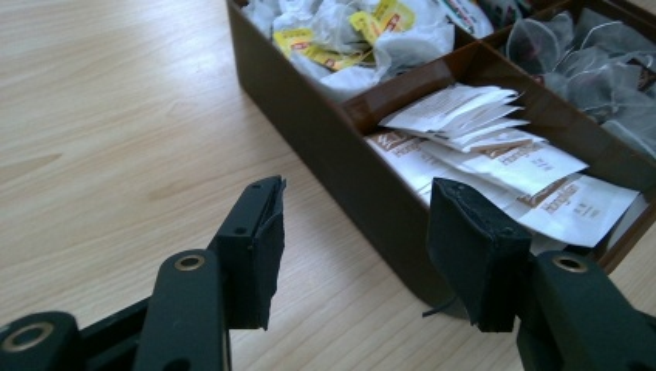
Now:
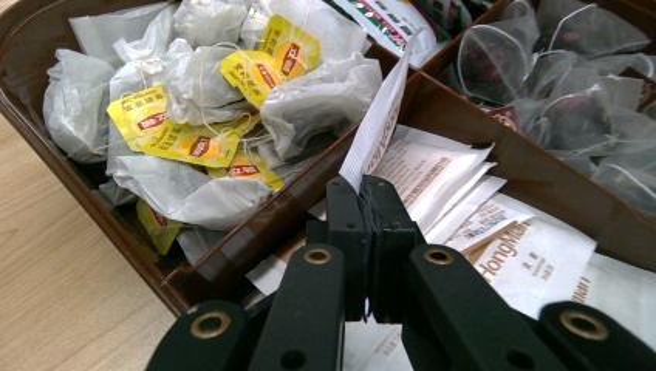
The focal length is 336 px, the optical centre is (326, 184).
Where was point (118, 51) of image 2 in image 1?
[280, 5]
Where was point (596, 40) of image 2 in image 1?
[617, 45]
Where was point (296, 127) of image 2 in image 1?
[392, 61]
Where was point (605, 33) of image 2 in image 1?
[625, 41]
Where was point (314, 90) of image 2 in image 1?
[410, 35]
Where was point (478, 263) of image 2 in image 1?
[502, 156]
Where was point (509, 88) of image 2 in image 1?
[543, 67]
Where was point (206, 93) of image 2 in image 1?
[340, 30]
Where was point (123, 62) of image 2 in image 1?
[281, 12]
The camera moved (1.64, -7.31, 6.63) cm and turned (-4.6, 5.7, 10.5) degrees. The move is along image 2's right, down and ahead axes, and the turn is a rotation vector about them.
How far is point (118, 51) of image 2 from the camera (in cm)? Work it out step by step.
Match in image 1: (280, 5)
Lens distortion: small
Without the rotation = (280, 5) rotated by (4.6, -5.7, -10.5) degrees = (205, -20)
Disparity in x = 205 - 118 = 87 px
Pixels from centre = 205 - 326 = -121 px
Depth = (focal length · move right - pixels from centre · move ahead) / disparity = (336 · 1.64 - (-121) · 6.63) / 87 = (551.04 - (-802.23)) / 87 = 1353.27 / 87 = 15.6 cm
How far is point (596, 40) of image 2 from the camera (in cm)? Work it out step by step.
Match in image 1: (617, 45)
Lens distortion: small
Without the rotation = (617, 45) rotated by (4.6, -5.7, -10.5) degrees = (543, -23)
Disparity in y = -23 - 40 = -63 px
Pixels from centre = -23 - 184 = -207 px
Depth = (focal length · move down - pixels from centre · move ahead) / disparity = (336 · (-7.31) - (-207) · 6.63) / (-63) = (-2456.16 - (-1372.41)) / (-63) = -1083.75 / (-63) = 17.2 cm
